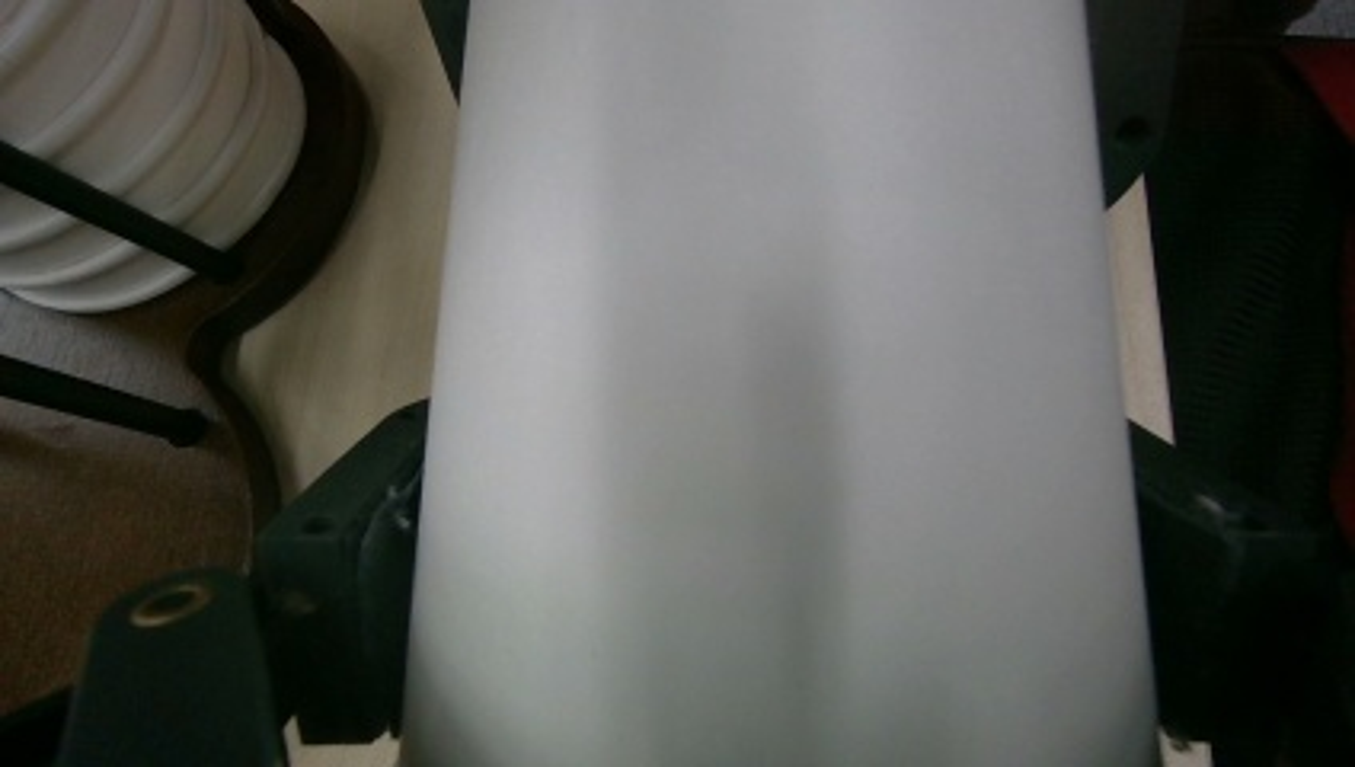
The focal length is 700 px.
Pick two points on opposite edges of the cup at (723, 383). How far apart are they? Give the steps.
True span ≈ 6.2 cm
Edges: (433, 383), (1120, 383)
Span in pixels = 1120 - 433 = 687 px
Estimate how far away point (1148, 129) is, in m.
0.066
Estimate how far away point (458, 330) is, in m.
0.063
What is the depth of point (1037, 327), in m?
0.056
